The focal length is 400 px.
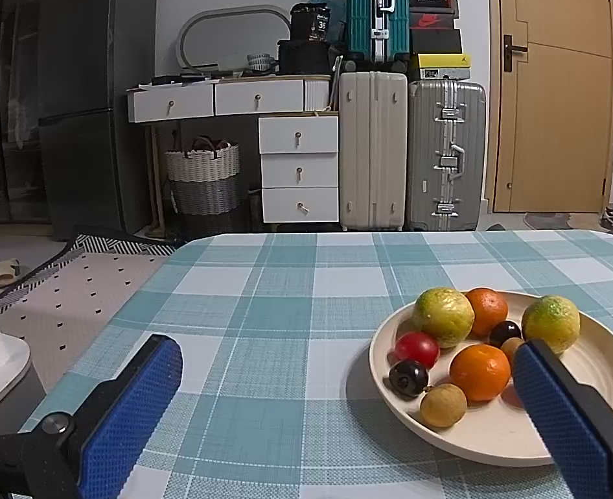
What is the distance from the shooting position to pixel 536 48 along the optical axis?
1.845 metres

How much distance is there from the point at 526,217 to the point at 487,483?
7.568 ft

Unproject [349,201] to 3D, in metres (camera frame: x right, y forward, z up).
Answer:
(0.191, 1.762, 0.214)

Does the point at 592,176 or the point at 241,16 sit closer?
the point at 241,16

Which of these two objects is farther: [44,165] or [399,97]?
[44,165]

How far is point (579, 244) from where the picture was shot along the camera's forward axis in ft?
1.620

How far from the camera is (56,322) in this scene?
1.169 metres

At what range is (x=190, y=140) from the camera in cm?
210.5

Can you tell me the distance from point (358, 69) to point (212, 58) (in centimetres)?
87.7

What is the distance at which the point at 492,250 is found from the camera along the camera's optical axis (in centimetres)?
49.2

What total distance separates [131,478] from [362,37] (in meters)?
1.749

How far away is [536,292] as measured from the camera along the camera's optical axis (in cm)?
37.8

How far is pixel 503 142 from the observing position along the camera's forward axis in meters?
2.072

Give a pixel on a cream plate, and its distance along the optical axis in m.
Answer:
(604, 375), 0.226 m

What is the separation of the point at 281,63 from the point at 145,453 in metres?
1.730

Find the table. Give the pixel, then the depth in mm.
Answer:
[254, 309], 380 mm

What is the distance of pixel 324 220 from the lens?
1.812 m

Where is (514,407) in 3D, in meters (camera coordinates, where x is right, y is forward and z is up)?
(0.135, 0.226, -0.108)

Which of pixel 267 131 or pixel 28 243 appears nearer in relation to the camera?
pixel 267 131
